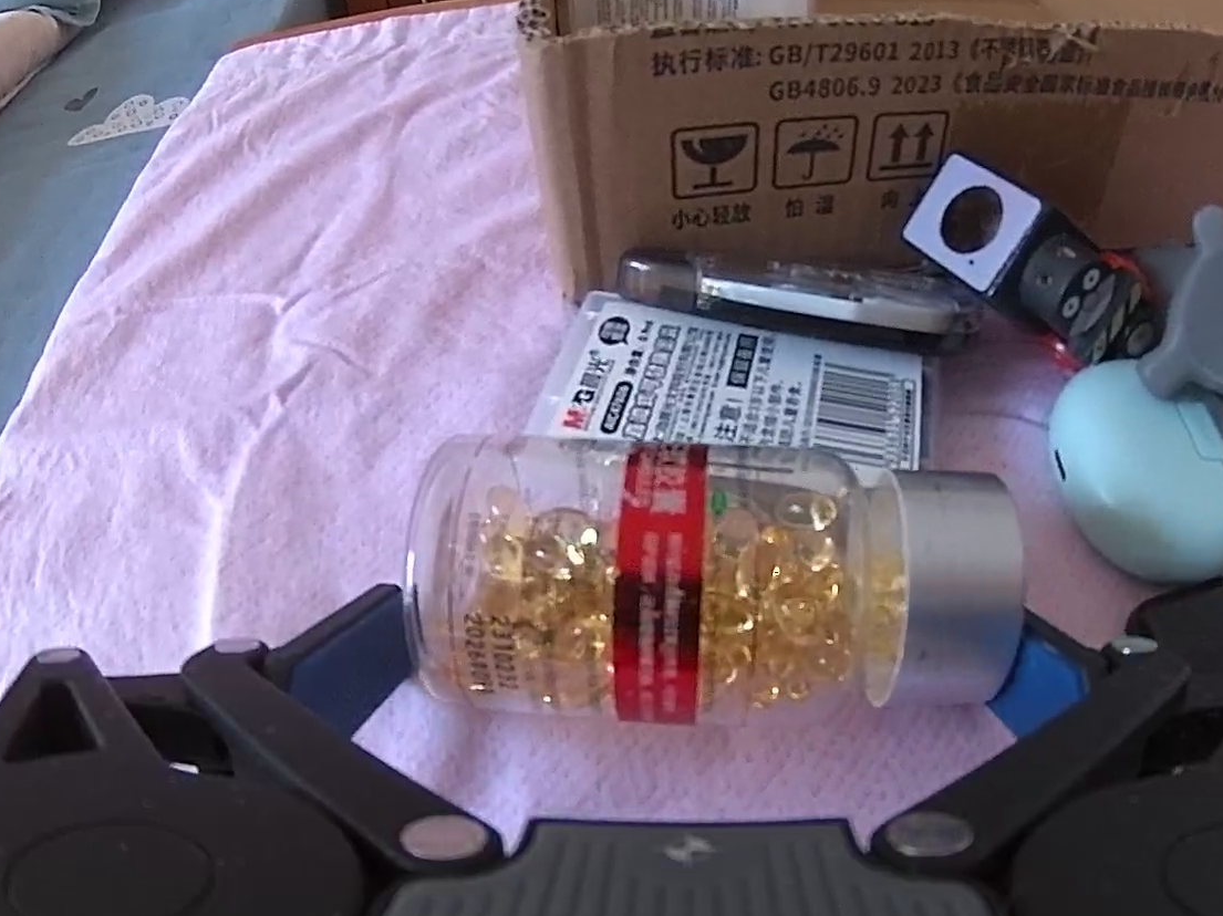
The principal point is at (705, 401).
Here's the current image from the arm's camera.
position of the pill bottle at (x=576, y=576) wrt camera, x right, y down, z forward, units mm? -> (-15, 25, 113)
